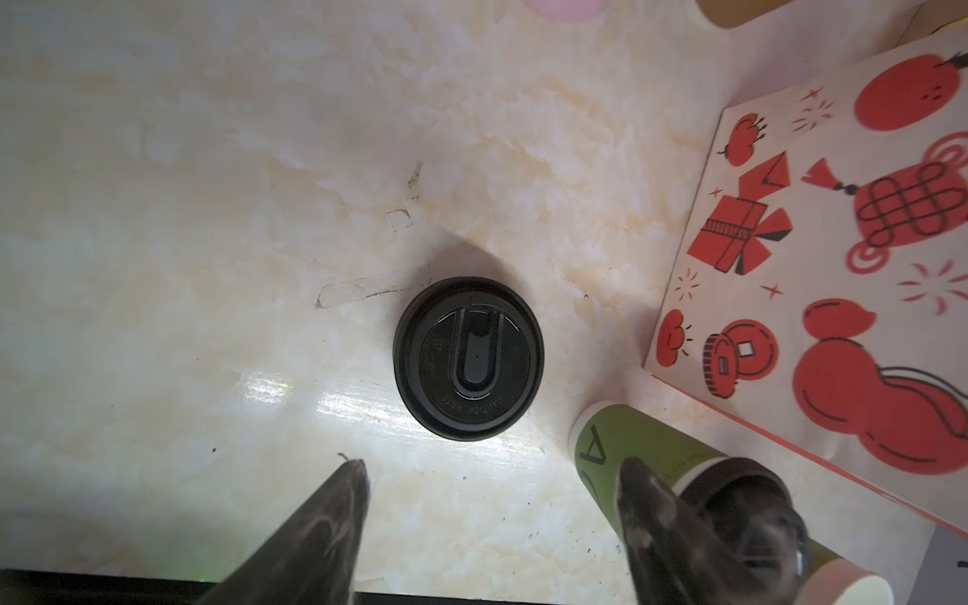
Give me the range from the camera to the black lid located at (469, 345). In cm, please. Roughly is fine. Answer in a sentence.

The black lid located at (469, 345) sits 19 centimetres from the camera.

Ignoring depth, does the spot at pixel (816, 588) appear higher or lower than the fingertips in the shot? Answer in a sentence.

The spot at pixel (816, 588) is lower in the shot.

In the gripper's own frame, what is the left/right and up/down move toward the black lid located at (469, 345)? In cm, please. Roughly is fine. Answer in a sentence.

To center the black lid located at (469, 345) on the tool axis, the gripper moves 1 centimetre left and 2 centimetres down.

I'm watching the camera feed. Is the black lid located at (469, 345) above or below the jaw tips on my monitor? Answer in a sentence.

The black lid located at (469, 345) appears above the jaw tips in the picture.

